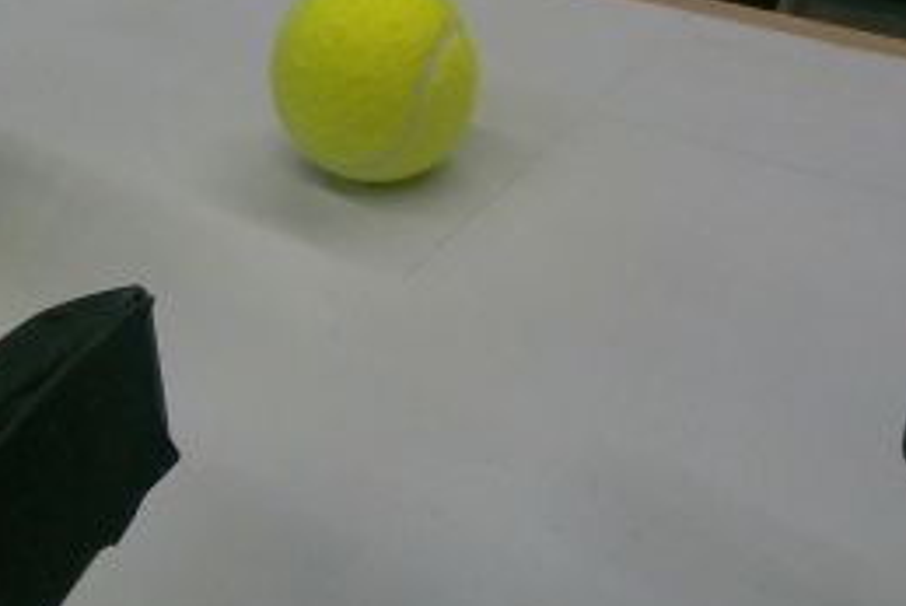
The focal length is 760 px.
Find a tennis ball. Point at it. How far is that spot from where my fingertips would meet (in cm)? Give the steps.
Where the fingertips would meet: at (530, 349), depth ≈ 11.2 cm
Tennis ball: at (372, 54), depth ≈ 21.2 cm
Forward = object depth − fingertip depth = 21.2 − 11.2 = 10.0 cm
Right of the fingertips ≈ -3.6 cm
Down from the fingertips ≈ -7.5 cm
Total distance = √(forward² + right² + down²) = √(10.0² + (-3.6)² + (-7.5)²) = 13.0 cm
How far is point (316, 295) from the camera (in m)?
0.208
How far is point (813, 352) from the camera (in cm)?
20.1
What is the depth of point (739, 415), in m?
0.182
